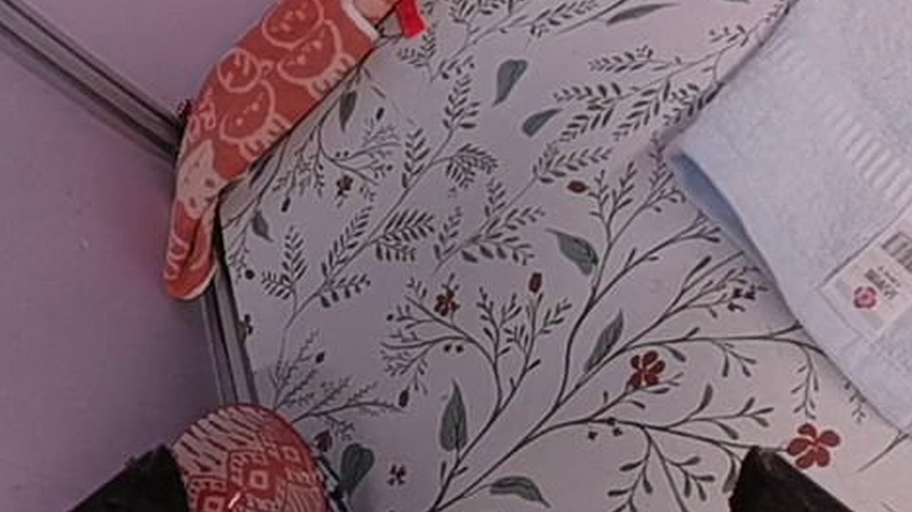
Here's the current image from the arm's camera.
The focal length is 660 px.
Input: Quick check: the pale towel located at <905, 115> or the sewn-in label located at <876, 288>, which is closer to the claw?
1) the pale towel 2) the sewn-in label
Output: 2) the sewn-in label
Input: Does the TCP fall short of the red patterned bowl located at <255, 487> after 5 cm along its heading?
1) Yes 2) No
Output: 1) Yes
Input: Looking at the image, how far left or right of the fingertips is the red patterned bowl?
1) right: 7.7 cm 2) left: 7.7 cm
Output: 2) left: 7.7 cm
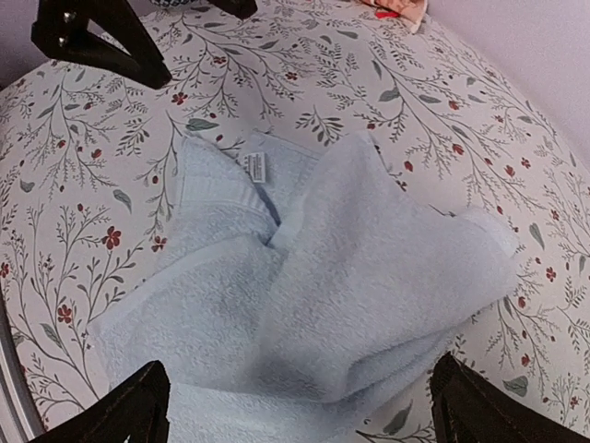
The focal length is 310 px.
Input: Quick check: the white label or the towel located at <289, 316>, which is closer to the claw?
1) the towel 2) the white label
Output: 1) the towel
